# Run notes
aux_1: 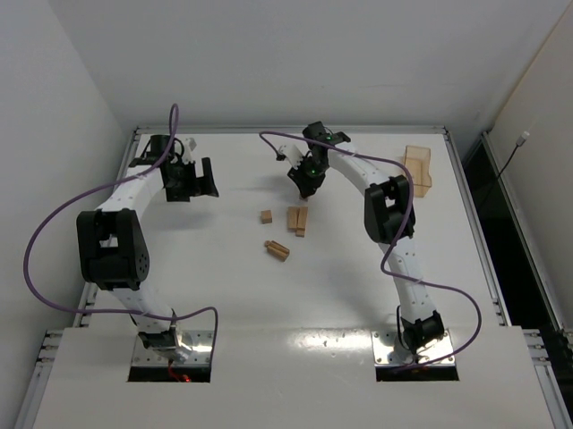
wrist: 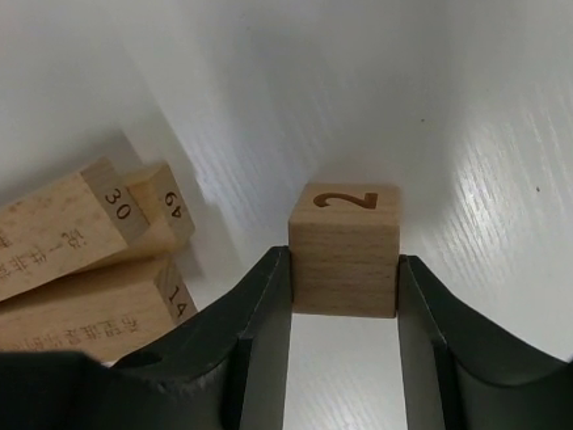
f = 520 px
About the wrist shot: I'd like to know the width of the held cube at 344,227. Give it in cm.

2.9 cm.

